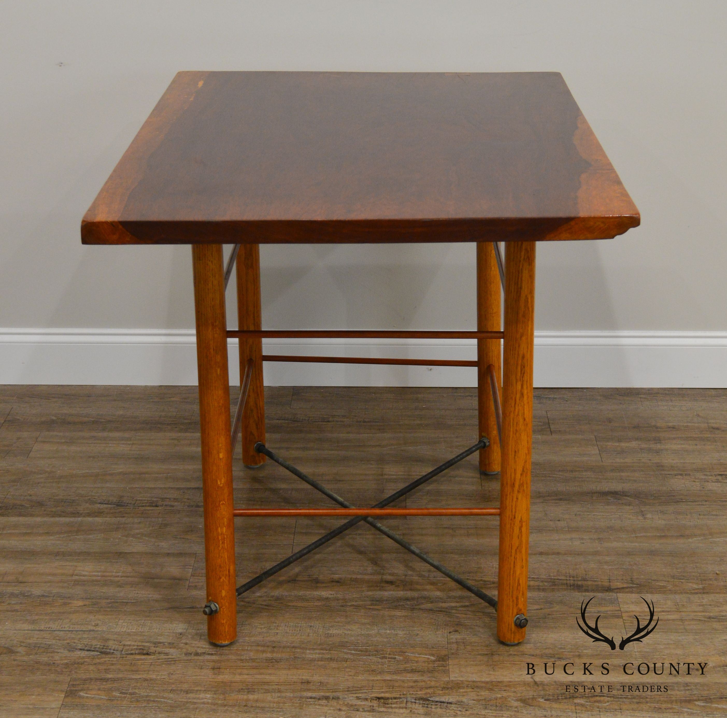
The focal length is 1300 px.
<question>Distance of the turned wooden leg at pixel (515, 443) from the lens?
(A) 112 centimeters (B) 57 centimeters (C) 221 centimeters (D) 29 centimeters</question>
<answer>C</answer>
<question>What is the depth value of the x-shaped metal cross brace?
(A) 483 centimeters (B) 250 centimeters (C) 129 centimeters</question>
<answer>B</answer>
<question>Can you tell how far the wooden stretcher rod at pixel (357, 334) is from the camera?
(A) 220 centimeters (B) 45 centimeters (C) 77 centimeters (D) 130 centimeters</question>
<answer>A</answer>
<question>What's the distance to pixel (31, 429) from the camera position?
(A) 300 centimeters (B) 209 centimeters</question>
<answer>A</answer>
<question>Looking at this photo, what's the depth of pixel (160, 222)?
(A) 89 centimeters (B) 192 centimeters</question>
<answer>B</answer>
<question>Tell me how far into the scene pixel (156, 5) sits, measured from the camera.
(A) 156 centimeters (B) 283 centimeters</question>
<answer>B</answer>
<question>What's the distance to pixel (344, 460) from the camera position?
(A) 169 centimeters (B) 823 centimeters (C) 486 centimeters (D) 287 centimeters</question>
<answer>D</answer>
